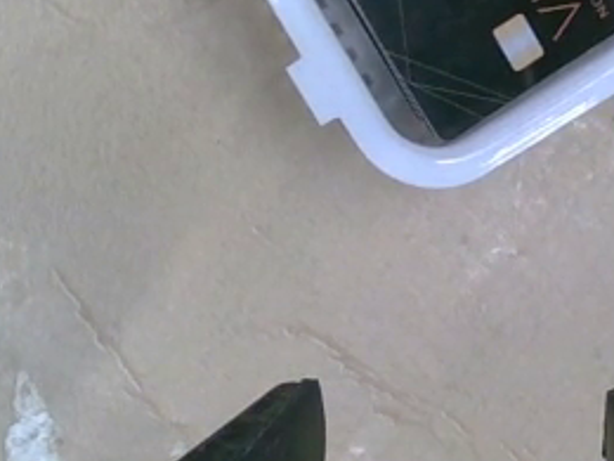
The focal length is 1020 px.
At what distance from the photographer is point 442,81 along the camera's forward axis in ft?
0.74

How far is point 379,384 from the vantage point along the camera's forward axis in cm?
27.4

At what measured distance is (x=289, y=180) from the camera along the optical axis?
0.26 metres

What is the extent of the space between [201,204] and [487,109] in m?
0.08

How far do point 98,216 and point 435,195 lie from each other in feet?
0.28

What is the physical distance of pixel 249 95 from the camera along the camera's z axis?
0.26 m

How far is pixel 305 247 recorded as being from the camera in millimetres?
266

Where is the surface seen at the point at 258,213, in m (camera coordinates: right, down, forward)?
(-0.011, -0.004, 0.263)

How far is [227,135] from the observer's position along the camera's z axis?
0.849 feet

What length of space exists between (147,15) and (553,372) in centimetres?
14.3

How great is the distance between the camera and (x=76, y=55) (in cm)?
25.2

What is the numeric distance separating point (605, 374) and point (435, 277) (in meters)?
0.06

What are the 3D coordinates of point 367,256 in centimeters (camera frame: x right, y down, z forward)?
(1.7, 0.7, 26.9)

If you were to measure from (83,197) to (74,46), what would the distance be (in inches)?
1.39

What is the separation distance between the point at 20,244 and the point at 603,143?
0.15m

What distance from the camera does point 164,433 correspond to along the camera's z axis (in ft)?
0.88

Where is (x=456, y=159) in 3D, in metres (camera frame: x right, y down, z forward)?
(0.034, -0.016, 0.225)

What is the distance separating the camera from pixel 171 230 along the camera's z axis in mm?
260
